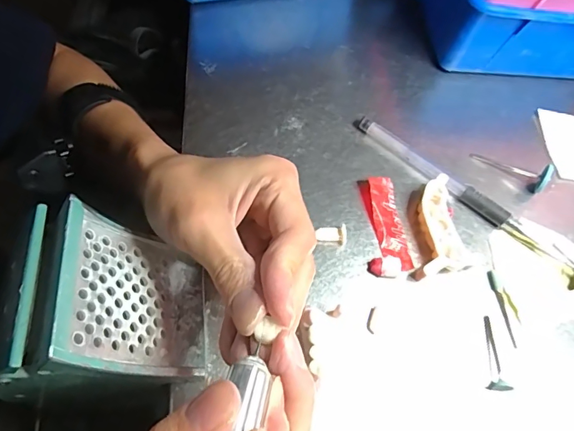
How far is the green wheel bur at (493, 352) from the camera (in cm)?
23.8
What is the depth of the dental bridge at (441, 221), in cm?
27.0
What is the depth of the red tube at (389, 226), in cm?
27.3
